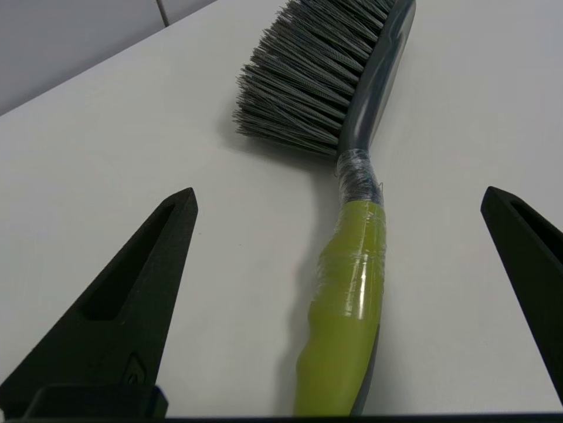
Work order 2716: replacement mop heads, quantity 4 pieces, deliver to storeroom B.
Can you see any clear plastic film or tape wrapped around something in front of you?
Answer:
Yes, there is clear film or tape wrapped around the handle.
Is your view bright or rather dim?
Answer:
Rather dim.
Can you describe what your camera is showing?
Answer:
A brush with dark bristles and a green and dark grey handle lies on a plain pale surface, between two black gripper fingers.
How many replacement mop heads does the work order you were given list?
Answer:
The work order lists 4 pieces.
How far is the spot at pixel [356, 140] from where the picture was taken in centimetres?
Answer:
19.3
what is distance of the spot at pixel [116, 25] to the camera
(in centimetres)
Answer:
27.9
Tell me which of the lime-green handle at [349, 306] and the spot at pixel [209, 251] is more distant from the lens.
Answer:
spot at pixel [209, 251]
